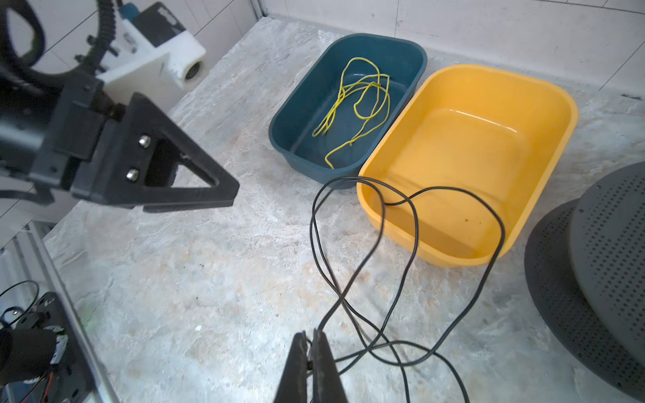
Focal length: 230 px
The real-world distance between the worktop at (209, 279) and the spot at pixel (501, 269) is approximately 38.3 cm.
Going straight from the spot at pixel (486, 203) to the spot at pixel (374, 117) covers 20.4 cm.
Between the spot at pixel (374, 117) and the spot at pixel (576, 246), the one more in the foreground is the spot at pixel (576, 246).
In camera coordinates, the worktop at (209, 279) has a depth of 34.3 cm.
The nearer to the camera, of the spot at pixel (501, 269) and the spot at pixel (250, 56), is the spot at pixel (501, 269).
